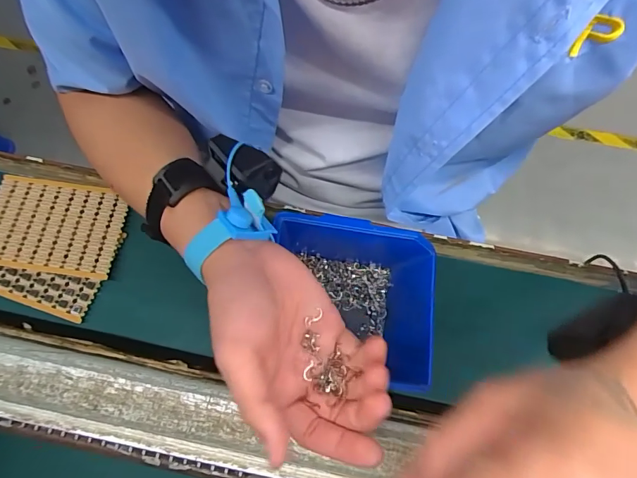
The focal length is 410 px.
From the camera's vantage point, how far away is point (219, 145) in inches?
12.84

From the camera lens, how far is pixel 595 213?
4.004ft

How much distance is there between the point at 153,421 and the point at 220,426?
4.4 cm

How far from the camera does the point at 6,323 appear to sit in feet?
0.963

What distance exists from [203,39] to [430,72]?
0.154 metres

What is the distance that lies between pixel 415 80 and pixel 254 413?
20.8cm

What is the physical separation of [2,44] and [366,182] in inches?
65.28

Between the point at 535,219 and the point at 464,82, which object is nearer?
the point at 464,82

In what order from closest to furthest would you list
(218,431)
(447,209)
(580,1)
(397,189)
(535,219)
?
(580,1)
(218,431)
(397,189)
(447,209)
(535,219)

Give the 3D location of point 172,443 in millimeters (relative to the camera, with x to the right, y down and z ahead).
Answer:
(-97, 136, 269)

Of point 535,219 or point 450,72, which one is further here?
point 535,219

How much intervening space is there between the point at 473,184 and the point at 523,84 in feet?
0.819

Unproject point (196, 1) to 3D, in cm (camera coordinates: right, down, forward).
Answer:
(-7.5, -14.6, 25.0)

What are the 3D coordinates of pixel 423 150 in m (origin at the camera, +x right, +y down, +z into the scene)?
(0.067, -0.057, 0.270)

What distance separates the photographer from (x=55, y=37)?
300 mm

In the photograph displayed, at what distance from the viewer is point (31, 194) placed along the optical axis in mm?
378

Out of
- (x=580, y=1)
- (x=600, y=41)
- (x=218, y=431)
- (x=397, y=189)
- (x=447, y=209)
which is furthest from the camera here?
(x=447, y=209)

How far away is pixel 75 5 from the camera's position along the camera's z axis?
0.877 ft

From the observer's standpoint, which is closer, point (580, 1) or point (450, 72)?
point (580, 1)

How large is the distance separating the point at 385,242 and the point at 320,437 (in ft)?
0.574

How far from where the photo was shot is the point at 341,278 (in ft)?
1.222

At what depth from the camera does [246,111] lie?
349mm

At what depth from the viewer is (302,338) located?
26.4 centimetres
